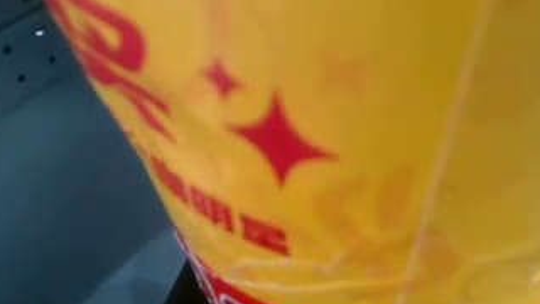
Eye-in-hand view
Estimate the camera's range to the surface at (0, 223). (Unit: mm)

326 mm or so.

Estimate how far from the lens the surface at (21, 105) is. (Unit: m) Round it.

The camera is 0.39 m from the surface at (21, 105).

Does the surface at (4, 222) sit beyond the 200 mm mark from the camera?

yes

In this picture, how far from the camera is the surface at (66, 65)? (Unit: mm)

About 408 mm from the camera.

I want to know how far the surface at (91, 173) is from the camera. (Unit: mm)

Around 350 mm.

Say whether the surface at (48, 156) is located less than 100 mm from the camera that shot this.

no

